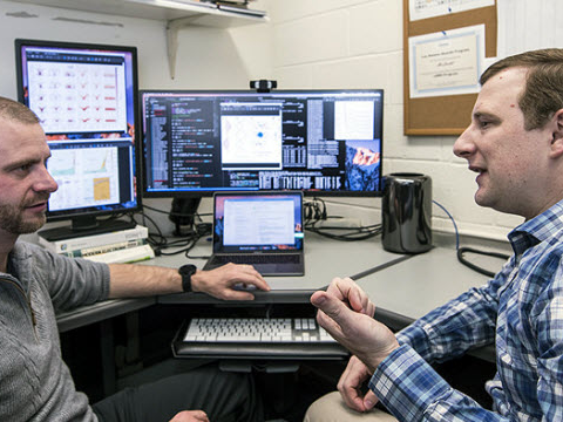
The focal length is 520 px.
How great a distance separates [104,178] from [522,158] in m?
1.28

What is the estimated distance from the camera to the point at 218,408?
1509 millimetres

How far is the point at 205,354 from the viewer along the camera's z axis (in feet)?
4.45

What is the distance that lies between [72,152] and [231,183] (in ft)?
1.75

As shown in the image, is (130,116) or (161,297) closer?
(161,297)

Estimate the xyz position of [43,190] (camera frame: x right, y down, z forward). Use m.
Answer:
(-0.51, -0.04, 1.10)

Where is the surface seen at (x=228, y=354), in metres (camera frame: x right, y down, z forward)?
(-0.14, 0.38, 1.36)

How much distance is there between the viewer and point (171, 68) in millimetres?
2086

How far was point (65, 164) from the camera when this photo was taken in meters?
1.61

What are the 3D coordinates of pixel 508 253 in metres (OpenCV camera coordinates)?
(0.75, 0.14, 1.72)

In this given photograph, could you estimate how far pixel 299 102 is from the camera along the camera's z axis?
5.87 ft

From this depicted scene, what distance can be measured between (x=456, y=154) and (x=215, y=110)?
948mm

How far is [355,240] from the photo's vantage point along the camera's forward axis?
1967mm

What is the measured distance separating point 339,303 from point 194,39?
160 cm

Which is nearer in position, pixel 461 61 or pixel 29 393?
pixel 29 393

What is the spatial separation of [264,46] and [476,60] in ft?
3.41

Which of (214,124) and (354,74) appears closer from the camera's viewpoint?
(214,124)

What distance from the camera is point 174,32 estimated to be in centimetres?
204

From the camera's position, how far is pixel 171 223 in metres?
2.10

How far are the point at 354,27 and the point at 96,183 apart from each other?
1.19 meters

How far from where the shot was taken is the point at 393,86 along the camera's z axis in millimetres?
2001

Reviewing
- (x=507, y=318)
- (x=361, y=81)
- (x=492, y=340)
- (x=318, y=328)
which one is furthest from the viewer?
(x=361, y=81)

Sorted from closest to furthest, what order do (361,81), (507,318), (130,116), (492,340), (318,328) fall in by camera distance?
(507,318)
(492,340)
(318,328)
(130,116)
(361,81)
